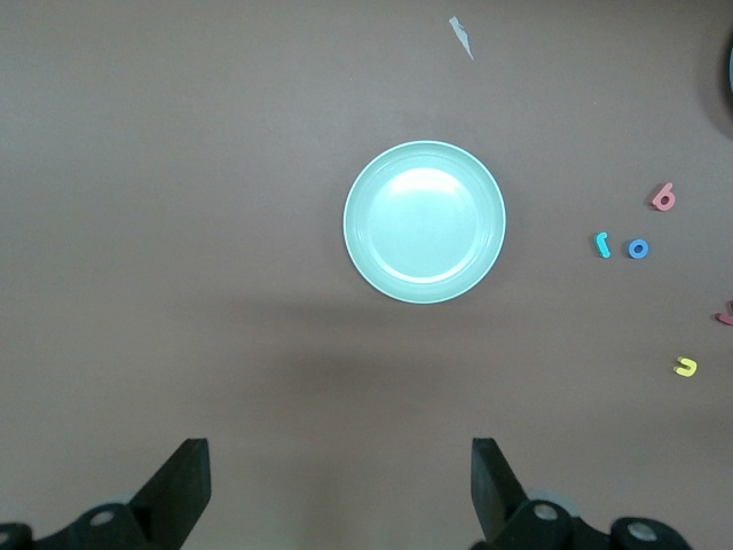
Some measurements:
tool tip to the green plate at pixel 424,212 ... 0.428 meters
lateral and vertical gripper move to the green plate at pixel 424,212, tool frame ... 0.078 meters to the right, 0.112 meters up
